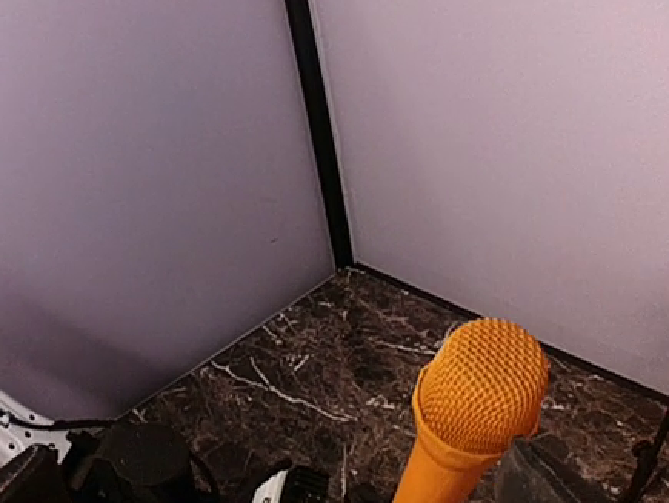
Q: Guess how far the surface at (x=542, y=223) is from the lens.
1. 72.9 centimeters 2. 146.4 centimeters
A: 1.
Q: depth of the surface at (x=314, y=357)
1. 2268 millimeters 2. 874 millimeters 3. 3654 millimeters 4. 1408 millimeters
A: 2.
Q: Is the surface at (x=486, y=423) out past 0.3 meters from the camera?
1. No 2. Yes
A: 1.
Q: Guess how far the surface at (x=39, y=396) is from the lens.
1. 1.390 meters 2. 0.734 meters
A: 2.
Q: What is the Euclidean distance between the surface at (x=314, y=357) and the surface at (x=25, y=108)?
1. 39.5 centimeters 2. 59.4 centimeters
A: 2.
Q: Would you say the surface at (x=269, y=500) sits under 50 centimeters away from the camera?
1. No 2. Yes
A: 2.
